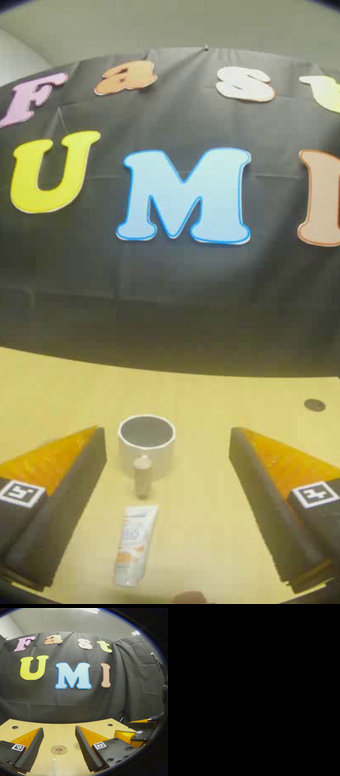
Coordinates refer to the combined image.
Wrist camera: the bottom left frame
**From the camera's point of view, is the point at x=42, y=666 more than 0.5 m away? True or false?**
true

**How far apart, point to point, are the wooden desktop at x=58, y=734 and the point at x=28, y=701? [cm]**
52.6 cm

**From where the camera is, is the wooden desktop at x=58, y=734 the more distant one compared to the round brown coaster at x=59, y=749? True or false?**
true

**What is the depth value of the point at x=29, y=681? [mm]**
660 mm

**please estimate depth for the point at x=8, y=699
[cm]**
53.7 cm

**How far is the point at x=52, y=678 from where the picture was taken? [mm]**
763 mm

